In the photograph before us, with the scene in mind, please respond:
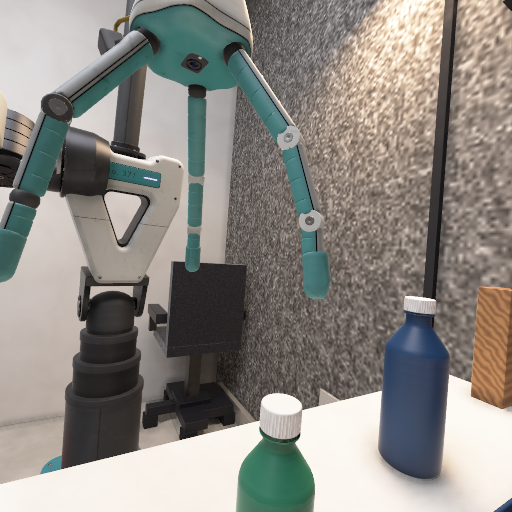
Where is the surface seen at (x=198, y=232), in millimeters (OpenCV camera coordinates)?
(-58, -24, 290)

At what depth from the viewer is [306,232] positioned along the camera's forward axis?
16.3cm

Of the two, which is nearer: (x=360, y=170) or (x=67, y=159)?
(x=67, y=159)

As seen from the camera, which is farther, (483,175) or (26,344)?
(26,344)

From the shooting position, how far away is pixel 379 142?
0.92m

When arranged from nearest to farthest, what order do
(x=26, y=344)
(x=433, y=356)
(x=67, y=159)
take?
(x=433, y=356) < (x=67, y=159) < (x=26, y=344)

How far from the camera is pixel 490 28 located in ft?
2.18

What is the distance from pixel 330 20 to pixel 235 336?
1510 mm

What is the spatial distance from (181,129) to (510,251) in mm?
1769

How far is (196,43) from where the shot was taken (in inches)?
7.11

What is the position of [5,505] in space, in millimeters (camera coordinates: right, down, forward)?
(-223, 222, 254)

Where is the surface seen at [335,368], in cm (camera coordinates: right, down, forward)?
(28.4, 40.2, 102.2)

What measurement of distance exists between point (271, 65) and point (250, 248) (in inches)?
40.05

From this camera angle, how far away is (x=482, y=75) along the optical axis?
0.67 m

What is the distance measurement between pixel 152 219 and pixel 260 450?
1.784 ft

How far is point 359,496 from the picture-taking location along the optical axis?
0.958 ft

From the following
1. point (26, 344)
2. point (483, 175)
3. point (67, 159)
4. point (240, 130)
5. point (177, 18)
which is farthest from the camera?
point (240, 130)

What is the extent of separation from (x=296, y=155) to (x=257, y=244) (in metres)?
1.42

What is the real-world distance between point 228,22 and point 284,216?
1.21 m

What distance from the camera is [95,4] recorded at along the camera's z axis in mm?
1572

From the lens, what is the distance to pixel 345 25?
108.6 centimetres

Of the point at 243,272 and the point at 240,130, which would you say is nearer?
the point at 243,272

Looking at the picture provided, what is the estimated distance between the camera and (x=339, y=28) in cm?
111.4
